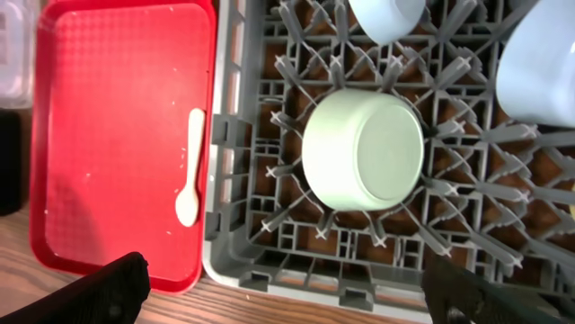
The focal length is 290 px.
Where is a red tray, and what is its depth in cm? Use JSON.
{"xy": [124, 64], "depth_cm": 42.0}
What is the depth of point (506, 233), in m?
0.307
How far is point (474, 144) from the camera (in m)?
0.310
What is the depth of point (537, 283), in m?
0.303
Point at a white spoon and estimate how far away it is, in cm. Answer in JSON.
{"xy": [186, 201], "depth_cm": 39.2}
